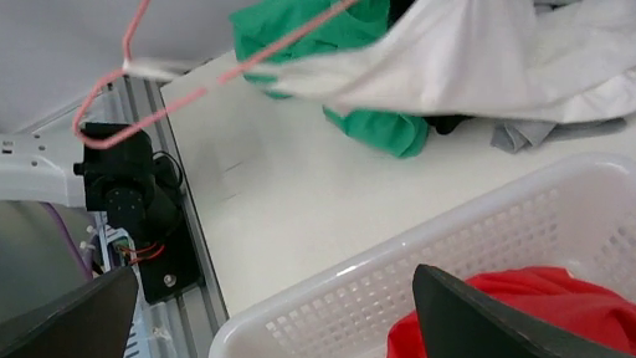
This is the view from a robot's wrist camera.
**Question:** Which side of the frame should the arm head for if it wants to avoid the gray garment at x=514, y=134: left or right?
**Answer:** Left.

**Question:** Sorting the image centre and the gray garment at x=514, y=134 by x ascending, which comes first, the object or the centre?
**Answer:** The centre.

